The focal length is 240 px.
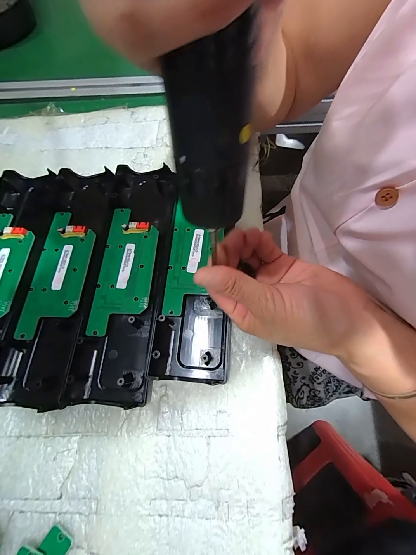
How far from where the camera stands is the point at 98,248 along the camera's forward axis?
0.257 metres

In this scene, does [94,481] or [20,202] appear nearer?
[94,481]

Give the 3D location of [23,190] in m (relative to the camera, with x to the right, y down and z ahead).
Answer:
(-0.224, -0.107, 0.295)

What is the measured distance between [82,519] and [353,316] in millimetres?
250

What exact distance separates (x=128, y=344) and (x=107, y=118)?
0.311m

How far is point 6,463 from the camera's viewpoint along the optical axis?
0.688ft

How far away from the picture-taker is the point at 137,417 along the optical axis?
21.2 cm

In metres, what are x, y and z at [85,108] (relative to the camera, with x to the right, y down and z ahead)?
(-0.185, -0.258, 0.359)

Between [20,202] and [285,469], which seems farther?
[20,202]

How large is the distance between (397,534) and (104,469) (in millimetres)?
444

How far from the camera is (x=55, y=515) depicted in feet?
0.639

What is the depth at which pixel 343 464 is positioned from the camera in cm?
66.9

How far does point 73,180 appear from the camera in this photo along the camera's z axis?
0.952 feet

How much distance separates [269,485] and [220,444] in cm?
4.6

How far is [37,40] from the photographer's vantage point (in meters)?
0.438

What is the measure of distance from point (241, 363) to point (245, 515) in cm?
10.5

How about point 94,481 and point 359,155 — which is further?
point 94,481

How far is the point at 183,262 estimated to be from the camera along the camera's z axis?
0.803 ft

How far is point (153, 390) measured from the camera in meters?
0.220

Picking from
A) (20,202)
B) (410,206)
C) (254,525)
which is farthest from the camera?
(20,202)

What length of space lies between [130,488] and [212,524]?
0.220 ft

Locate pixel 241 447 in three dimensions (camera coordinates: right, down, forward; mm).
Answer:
(28, 137, 199)

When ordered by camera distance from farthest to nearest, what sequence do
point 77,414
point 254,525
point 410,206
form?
1. point 77,414
2. point 254,525
3. point 410,206
